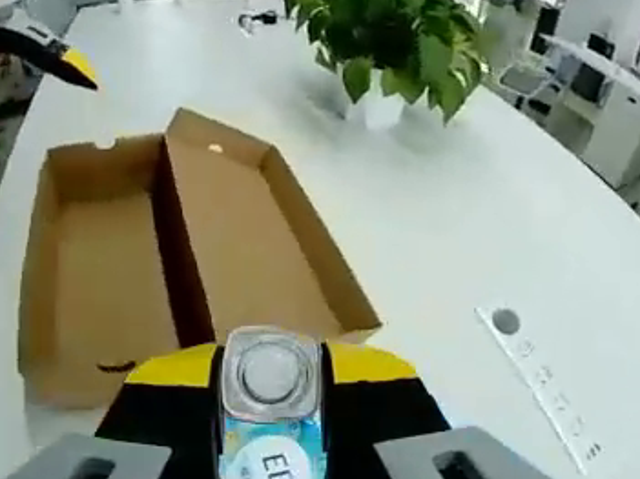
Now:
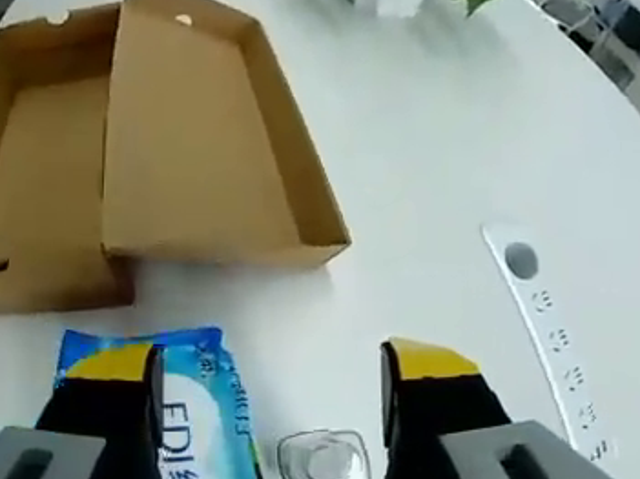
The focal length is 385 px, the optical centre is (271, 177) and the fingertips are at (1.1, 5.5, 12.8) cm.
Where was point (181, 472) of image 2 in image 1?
out of view
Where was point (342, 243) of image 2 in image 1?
[375, 327]
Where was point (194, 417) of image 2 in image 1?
[293, 464]
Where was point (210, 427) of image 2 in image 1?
[307, 469]
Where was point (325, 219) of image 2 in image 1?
[362, 311]
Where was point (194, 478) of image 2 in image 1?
out of view
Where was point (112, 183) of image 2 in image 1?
[210, 303]
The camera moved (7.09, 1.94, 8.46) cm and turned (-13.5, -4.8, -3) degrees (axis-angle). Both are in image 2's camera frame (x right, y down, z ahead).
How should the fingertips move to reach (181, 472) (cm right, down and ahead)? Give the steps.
Same point in image 1: out of view, so can't triangulate
Depth by eye: about 15.8 cm
Right of the camera: about -4.9 cm
Down from the camera: about 16.0 cm
From the fingertips = (right, down, depth) - fingertips = (-4.9, 16.0, 15.8) - (1.1, 5.5, 12.8) = (-6.0, 10.5, 3.0) cm
Between the fingers? no
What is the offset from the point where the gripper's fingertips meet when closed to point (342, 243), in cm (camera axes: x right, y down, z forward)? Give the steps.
Same point in image 1: (375, 327)
Lens distortion: too large to triangulate
Depth by eye: about 25.6 cm
Right of the camera = (x - centre x) * depth / focal length = (342 - 271) * 25.6 / 385 = 4.7 cm
Down from the camera = (y - centre y) * depth / focal length = (243 - 177) * 25.6 / 385 = 4.4 cm
From the fingertips = (right, down, depth) - fingertips = (4.7, 4.4, 25.6) - (1.1, 5.5, 12.8) = (3.6, -1.1, 12.8) cm
Between the fingers? no
